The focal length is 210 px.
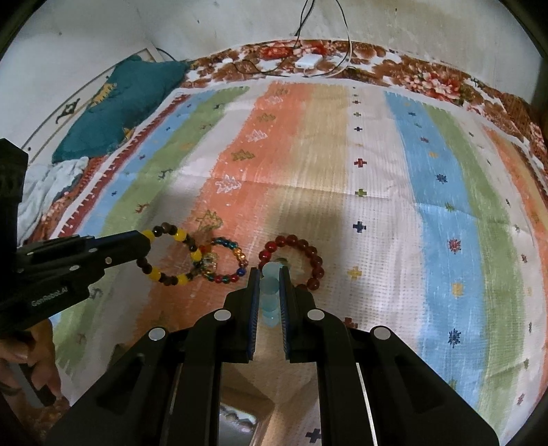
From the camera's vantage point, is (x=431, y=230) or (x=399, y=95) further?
(x=399, y=95)

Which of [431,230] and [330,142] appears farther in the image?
[330,142]

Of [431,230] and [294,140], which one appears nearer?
[431,230]

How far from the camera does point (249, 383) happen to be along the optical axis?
0.523 ft

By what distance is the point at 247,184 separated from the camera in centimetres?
30.5

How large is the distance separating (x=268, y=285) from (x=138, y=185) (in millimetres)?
363

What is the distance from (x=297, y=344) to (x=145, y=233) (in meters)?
0.143

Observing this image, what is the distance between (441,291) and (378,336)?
194 mm

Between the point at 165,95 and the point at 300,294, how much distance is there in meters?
0.832

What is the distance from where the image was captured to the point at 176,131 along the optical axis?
44.9 cm

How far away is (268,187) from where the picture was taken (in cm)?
29.7

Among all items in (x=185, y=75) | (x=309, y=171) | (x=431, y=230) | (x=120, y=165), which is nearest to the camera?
(x=431, y=230)

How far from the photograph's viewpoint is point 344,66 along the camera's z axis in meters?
0.540

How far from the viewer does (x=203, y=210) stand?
0.950 feet

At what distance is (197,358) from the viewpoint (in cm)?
5.4

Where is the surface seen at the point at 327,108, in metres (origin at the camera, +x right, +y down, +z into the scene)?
(0.118, -0.250, 0.408)

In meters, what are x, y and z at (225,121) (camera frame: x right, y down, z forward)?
(-0.108, -0.229, 0.431)

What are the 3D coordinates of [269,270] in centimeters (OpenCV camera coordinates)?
(-0.3, 3.0, 13.2)

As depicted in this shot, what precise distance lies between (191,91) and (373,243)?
75.2 cm

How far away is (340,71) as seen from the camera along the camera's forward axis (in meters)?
0.526

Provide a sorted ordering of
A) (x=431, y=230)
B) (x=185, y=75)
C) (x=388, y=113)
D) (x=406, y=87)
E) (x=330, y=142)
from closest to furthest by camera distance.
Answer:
(x=431, y=230)
(x=330, y=142)
(x=388, y=113)
(x=406, y=87)
(x=185, y=75)

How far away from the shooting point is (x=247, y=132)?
1.276 feet

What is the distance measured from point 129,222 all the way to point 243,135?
10.33 inches
